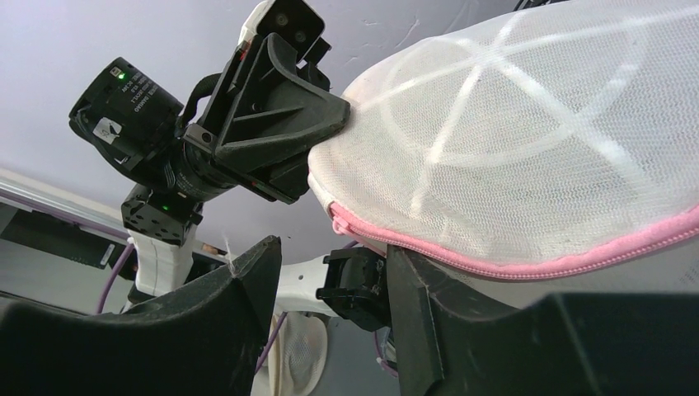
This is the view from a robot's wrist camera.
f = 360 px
Does the bag at <527, 148> fall at a range of less than 59 mm from the camera? Return a boolean.
false

In this picture, how far from the camera is the point at <168, 111>? Reply in plain English.
The point at <168, 111> appears at a camera distance of 259 mm.

Quick one: depth of the point at <254, 278>? Reply in plain English.
The image puts the point at <254, 278> at a depth of 102 mm.

How much more depth does the point at <537, 76> have than the point at <181, 319>? Reply in plain English.
The distance from the camera to the point at <537, 76> exceeds that to the point at <181, 319> by 54 mm.

Estimate the true distance between the point at <331, 290> and the point at <181, 319>. Reply in plain English.
As the crow flies, the point at <331, 290> to the point at <181, 319> is 355 mm.

how far away is the point at <331, 290> from the camera in this shot
Reply in plain English.
The z-distance from the camera to the point at <331, 290> is 408 mm.

Estimate the camera's range to the point at <161, 68>. Reply in plain English.
Measured from the camera, the point at <161, 68> is 593 mm away.

